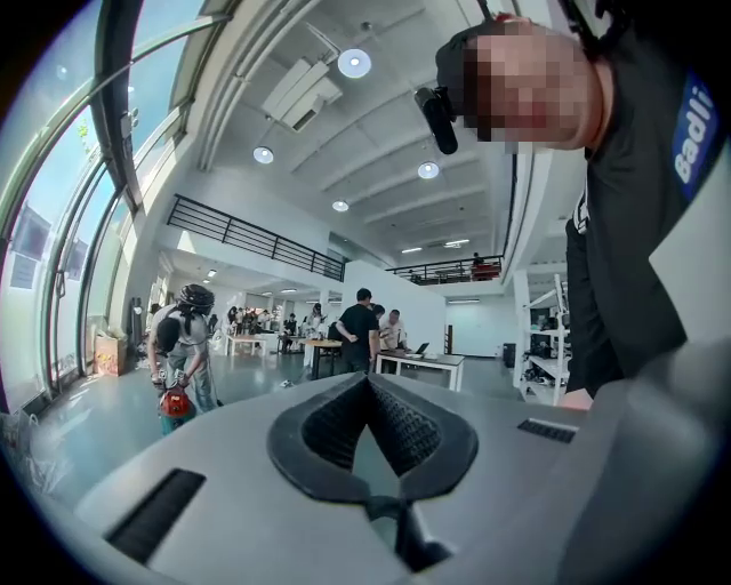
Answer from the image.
> Please compute the straight-line distance between the surface at (231, 384) and the surface at (466, 345). Report lengths in metres. Digits only.
6.96
> Estimate the distance that separates the surface at (497, 274) and the surface at (424, 347). Report lengths in metres. Digits only.
4.53
> How far from the camera would you say the surface at (424, 347) is (metres)? Digits only.
2.63
> Is the surface at (342, 279) farther from the camera than the surface at (311, 189), or is it the other way around?
surface at (342, 279)
